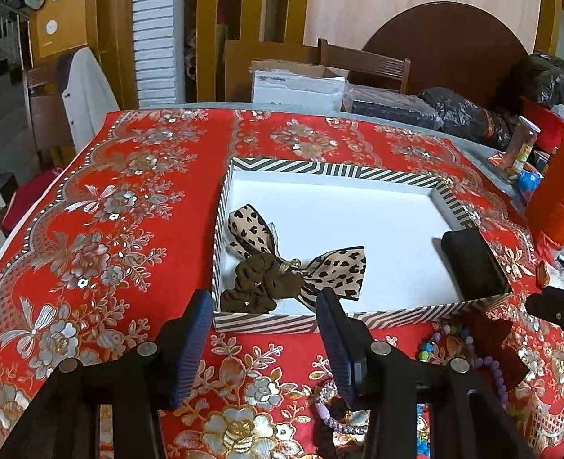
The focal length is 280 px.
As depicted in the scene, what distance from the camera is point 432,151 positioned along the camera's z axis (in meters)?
0.577

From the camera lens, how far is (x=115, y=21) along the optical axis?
71.9cm

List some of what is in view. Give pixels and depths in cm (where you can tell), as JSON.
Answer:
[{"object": "shallow striped box", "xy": [336, 167], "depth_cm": 37.4}, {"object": "black case", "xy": [474, 263], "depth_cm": 26.8}, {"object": "purple hair tie", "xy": [333, 410]}, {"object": "leopard-print bow", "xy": [330, 266], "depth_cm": 24.1}, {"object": "dark brown scrunchie", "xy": [254, 284], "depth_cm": 22.1}]

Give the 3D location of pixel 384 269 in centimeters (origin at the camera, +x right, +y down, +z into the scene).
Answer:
(11.4, 4.4, 29.2)

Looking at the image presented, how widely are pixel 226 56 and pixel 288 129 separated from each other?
0.633 m

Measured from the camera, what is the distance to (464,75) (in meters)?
0.990

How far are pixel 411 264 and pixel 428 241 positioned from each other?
0.060 meters

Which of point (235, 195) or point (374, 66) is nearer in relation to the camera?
point (235, 195)

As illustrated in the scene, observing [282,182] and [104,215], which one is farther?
[282,182]

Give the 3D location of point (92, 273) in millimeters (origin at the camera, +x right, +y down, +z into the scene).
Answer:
(-199, 48, 240)

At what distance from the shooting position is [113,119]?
1.680 ft

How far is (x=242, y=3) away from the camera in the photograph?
784 millimetres

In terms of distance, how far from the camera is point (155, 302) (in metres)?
0.231

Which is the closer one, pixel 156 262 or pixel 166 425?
pixel 166 425

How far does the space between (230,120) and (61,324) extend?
1.616ft

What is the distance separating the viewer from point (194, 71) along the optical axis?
1058 mm

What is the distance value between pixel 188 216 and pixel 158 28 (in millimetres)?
1000

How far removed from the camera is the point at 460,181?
1.599 feet
